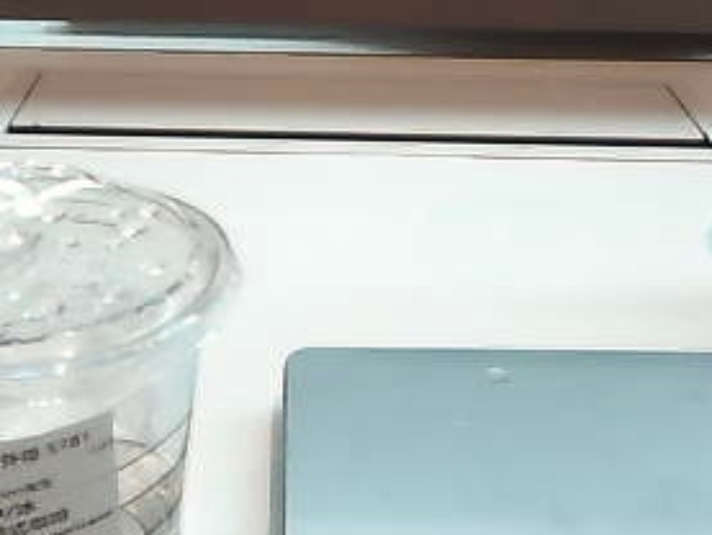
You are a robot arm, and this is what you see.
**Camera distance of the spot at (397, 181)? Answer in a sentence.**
From where the picture was taken, the spot at (397, 181) is about 22.8 inches away.

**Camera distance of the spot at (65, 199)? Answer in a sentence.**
From where the picture was taken, the spot at (65, 199) is about 11.7 inches away.

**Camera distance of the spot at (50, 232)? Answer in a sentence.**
From where the picture was taken, the spot at (50, 232) is about 11.2 inches away.

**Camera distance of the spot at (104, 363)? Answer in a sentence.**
From where the picture was taken, the spot at (104, 363) is about 10.0 inches away.

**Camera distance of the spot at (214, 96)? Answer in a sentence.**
From where the picture was taken, the spot at (214, 96) is about 26.3 inches away.

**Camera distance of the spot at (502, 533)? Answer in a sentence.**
From where the picture was taken, the spot at (502, 533) is about 13.2 inches away.

